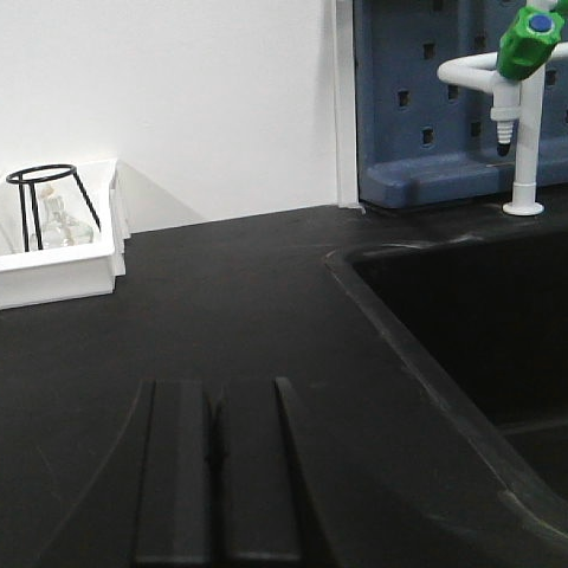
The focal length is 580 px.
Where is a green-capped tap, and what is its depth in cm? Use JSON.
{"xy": [531, 38], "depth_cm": 47.5}
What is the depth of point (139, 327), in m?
0.58
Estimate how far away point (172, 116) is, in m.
0.82
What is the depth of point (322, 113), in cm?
84.3
